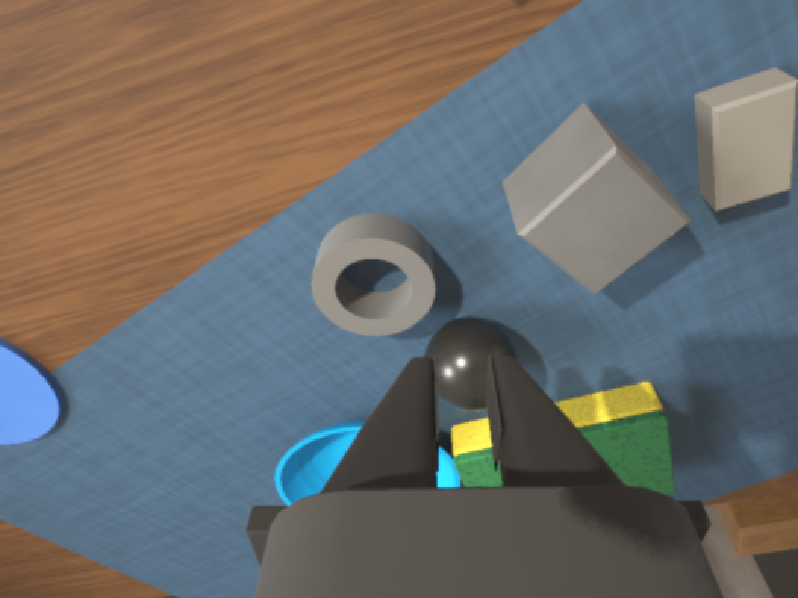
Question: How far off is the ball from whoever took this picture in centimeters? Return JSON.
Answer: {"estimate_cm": 23.0}

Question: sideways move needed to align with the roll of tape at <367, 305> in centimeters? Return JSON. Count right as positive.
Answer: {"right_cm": -3.5}

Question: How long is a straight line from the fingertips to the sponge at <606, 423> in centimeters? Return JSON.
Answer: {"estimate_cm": 15.9}

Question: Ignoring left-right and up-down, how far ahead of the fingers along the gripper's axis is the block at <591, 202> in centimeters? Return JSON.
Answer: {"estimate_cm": 5.3}

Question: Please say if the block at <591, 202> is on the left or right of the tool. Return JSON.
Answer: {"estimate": "right"}

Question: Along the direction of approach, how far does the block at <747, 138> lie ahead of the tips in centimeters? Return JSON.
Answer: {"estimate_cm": 7.8}

